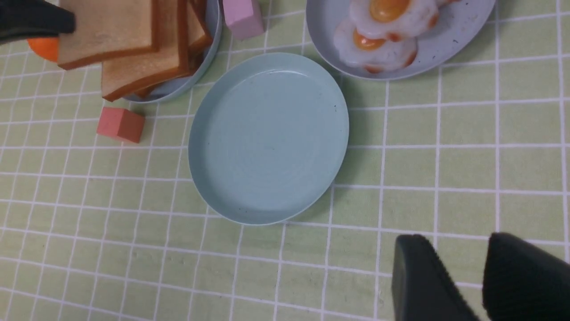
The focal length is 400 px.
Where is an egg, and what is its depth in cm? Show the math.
Position in the image: (376, 55)
Edge pixels: (333, 38), (412, 61)
Size in the image = √((412 − 333)² + (61 − 38)²) = 82 px
True size ≈ 8.7 cm
Depth = focal length × true size ÷ size in the image = 400 × 8.7 ÷ 82 = 42.4 cm
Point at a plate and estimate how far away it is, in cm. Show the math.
Position in the image: (268, 143)
Edge pixels: (227, 217), (310, 59)
Size in the image = √((310 − 227)² + (217 − 59)²) = 178 px
True size ≈ 18.5 cm
Depth = focal length × true size ÷ size in the image = 400 × 18.5 ÷ 178 = 41.6 cm
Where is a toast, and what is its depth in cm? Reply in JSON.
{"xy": [116, 34], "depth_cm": 44.0}
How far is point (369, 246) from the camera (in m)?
0.369
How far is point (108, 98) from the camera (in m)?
0.485
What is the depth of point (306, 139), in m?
0.416
